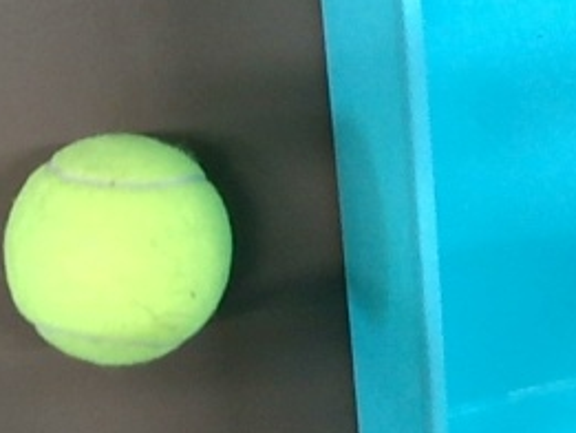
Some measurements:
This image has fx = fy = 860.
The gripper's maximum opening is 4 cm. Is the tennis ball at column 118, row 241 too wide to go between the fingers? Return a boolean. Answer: True
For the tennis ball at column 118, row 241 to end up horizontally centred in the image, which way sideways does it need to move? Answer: Right.
